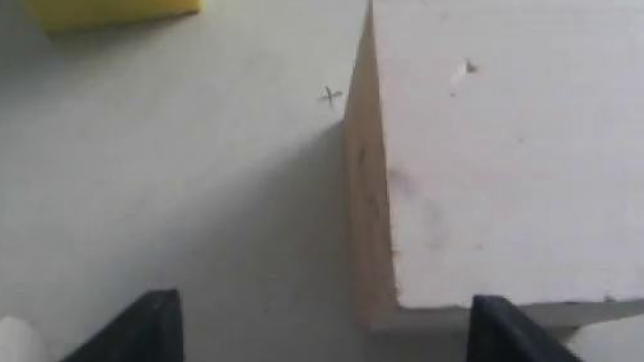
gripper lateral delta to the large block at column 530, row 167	Right by 4.5 cm.
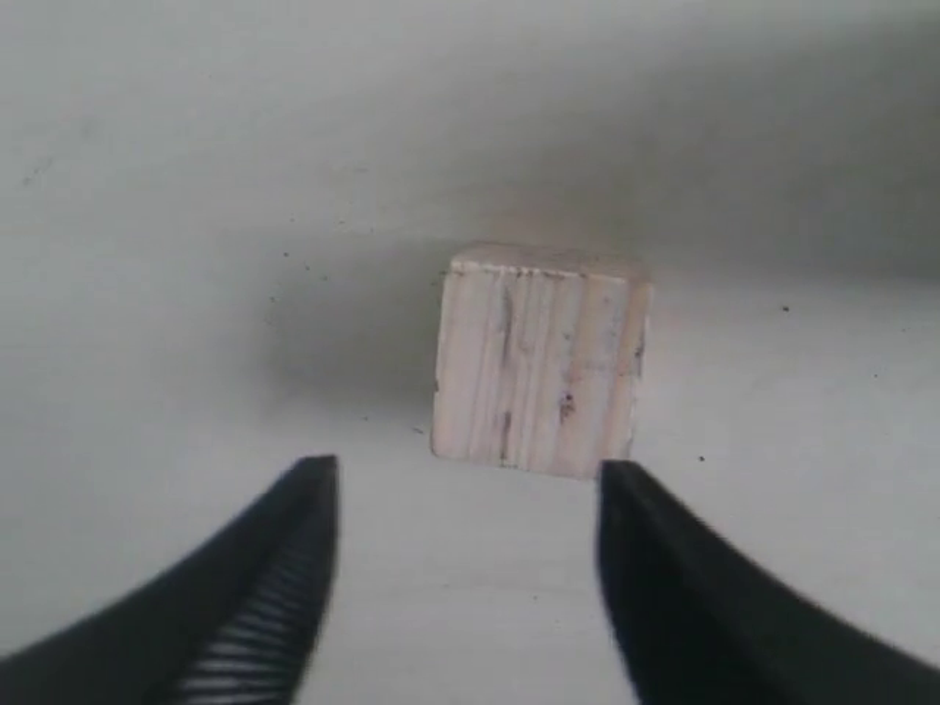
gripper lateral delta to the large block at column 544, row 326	Right by 1.7 cm.
